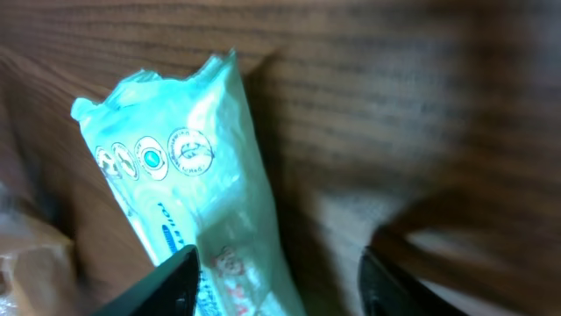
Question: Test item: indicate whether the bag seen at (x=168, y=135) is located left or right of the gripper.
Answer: left

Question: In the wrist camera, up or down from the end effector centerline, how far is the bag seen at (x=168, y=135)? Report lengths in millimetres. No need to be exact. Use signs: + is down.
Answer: -43

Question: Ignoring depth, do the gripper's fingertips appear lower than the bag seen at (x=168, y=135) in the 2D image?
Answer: yes

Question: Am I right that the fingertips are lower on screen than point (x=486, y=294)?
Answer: no

